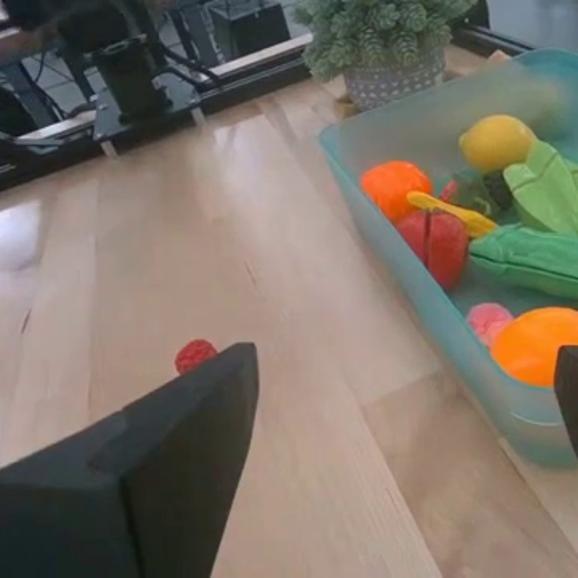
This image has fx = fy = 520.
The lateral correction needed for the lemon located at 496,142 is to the right.
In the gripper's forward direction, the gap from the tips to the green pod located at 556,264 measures 15.9 cm.
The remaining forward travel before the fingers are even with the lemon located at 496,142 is 27.3 cm.
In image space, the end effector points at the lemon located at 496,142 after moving up.
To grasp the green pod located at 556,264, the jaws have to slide right.
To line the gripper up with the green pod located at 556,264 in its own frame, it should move 8.8 cm to the right and 2.8 cm down.
